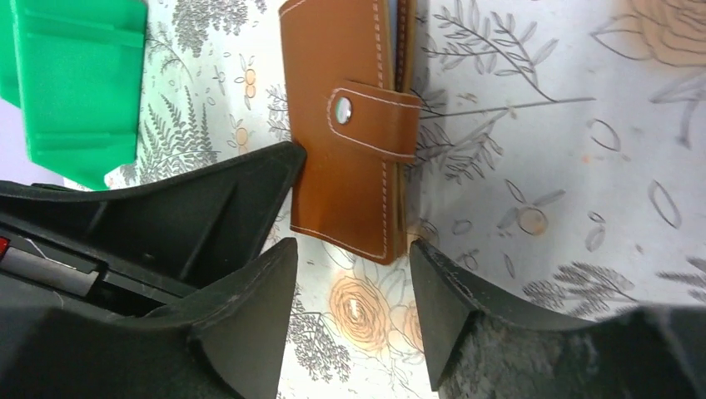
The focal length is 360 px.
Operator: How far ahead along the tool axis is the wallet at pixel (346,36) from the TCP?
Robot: Around 5.2 cm forward.
